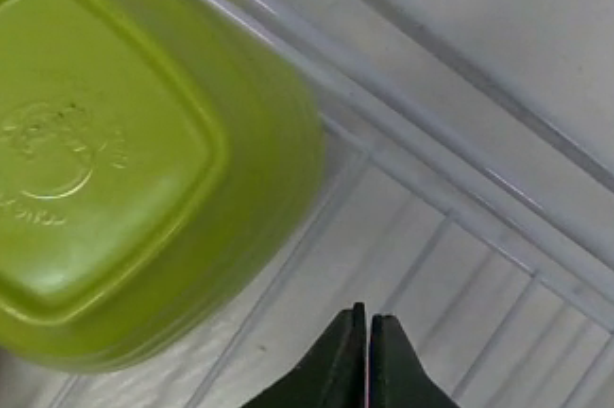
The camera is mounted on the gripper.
whats the distance gripper tips -> the lime-green bowl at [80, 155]
6.6 cm
